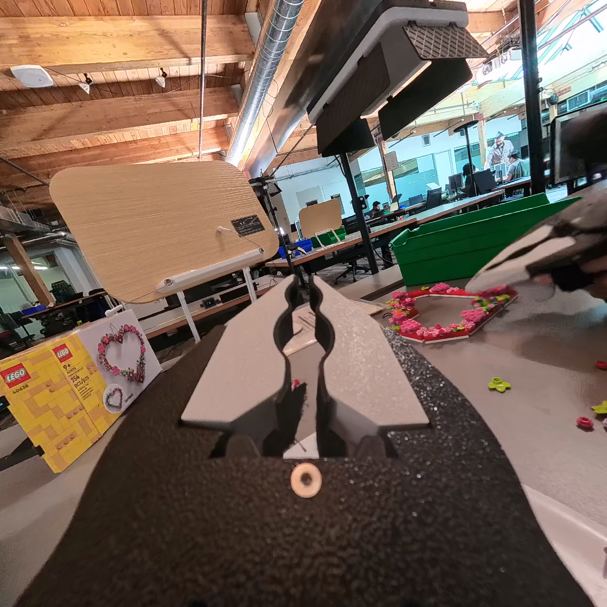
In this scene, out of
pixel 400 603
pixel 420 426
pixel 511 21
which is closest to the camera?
pixel 400 603

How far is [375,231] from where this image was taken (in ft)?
6.777

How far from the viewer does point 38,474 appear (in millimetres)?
310

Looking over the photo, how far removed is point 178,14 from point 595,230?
13.522 ft

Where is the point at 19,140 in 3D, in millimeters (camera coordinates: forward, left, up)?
(3225, 3597, 2060)

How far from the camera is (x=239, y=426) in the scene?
0.209 feet

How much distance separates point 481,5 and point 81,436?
688.5 centimetres

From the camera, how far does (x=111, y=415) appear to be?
14.72 inches

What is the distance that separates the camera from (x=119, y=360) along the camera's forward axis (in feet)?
1.376

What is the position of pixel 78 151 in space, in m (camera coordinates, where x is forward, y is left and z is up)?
(4.385, 3.867, 2.616)

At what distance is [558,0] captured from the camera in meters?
3.947

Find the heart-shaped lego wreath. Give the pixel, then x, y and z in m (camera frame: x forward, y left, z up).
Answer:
(440, 330), at (0.309, -0.166, -0.032)

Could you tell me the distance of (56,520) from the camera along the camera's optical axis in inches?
9.12

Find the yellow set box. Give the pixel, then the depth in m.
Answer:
(65, 394), 0.319 m

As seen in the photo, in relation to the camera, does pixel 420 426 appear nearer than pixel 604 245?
Yes

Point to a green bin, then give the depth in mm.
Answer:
[476, 249], 463 mm

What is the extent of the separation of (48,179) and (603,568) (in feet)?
21.444

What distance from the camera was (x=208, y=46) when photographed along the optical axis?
282.2cm

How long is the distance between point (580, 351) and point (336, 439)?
0.235 m

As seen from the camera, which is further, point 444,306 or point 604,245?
point 444,306
